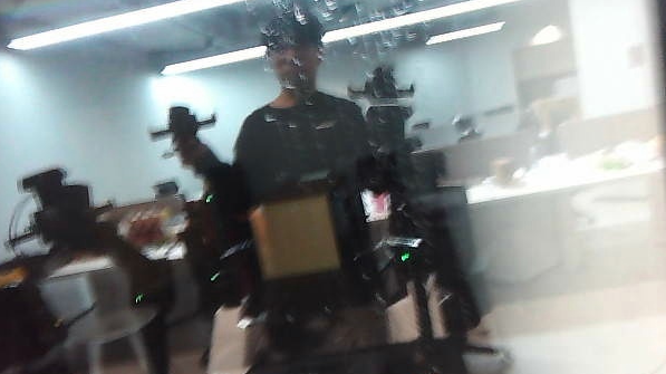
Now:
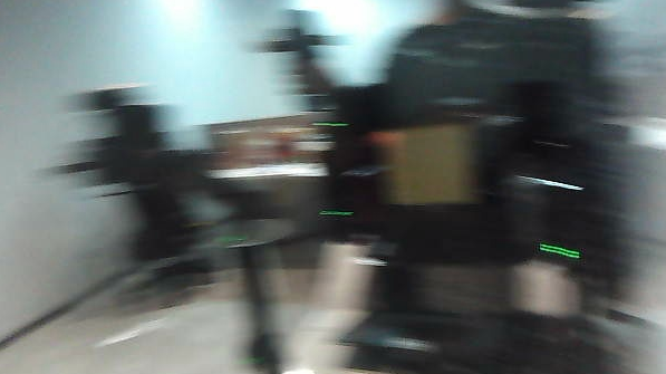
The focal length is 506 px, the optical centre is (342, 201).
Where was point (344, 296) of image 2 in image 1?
[233, 359]
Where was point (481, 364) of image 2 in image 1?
out of view
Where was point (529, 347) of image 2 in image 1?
[397, 367]
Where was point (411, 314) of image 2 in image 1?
[295, 360]
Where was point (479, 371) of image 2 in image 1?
out of view
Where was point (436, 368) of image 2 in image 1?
out of view
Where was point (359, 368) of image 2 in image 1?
out of view
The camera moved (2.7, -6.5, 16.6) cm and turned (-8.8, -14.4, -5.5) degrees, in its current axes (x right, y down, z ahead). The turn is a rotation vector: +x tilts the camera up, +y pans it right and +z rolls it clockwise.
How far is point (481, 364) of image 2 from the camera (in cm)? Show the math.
Same point in image 1: out of view, so can't triangulate
Estimated depth ≈ 109.6 cm
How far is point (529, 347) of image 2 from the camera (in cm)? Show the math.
Same point in image 1: (397, 367)
Lens distortion: small
Corrected for the turn = (397, 367) rotated by (8.8, 14.4, 5.5) degrees = (514, 302)
Shift in y = 302 − 347 = -45 px
Pixels from centre = 302 − 201 = 101 px
Depth = (focal length × move down − pixels from centre × move ahead) ÷ shift = (506 × (-6.5) − 101 × 16.6) ÷ (-45) = (-3289 − 1676.6) ÷ (-45) = -4965.6 ÷ (-45) = 110.3 cm
